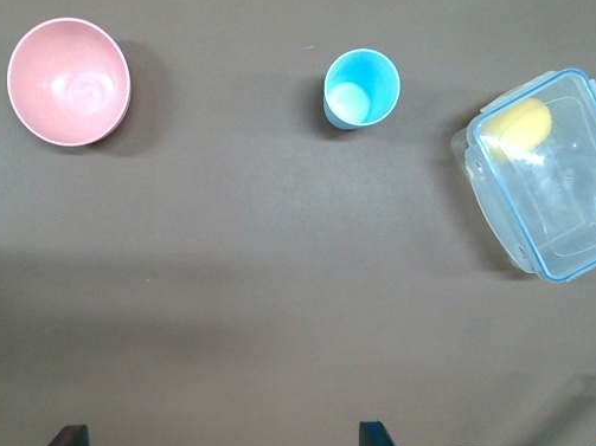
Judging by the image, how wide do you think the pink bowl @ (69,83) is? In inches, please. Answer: About 5.3 in
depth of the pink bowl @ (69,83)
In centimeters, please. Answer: About 53.7 cm
